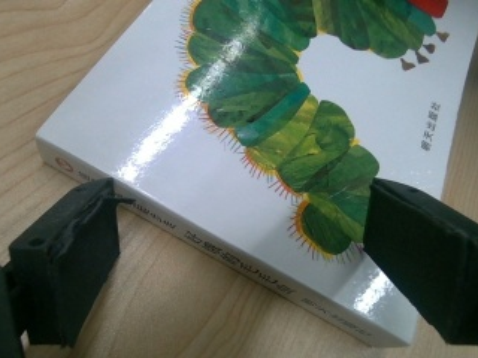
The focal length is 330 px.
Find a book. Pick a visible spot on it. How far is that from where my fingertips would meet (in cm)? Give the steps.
Where the fingertips would meet: at (235, 200), depth ~ 11.4 cm
Book: at (253, 103), depth ~ 10.7 cm
Forward = object depth - fingertip depth = 10.7 - 11.4 = -0.7 cm
Right of the fingertips ~ 0.5 cm
Down from the fingertips ~ -3.2 cm
Total distance = sqrt(forward**2 + right**2 + down**2) = sqrt((-0.7)**2 + 0.5**2 + (-3.2)**2) = 3.3 cm
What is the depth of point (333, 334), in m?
0.111
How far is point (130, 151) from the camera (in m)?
0.092
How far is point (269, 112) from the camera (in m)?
0.107
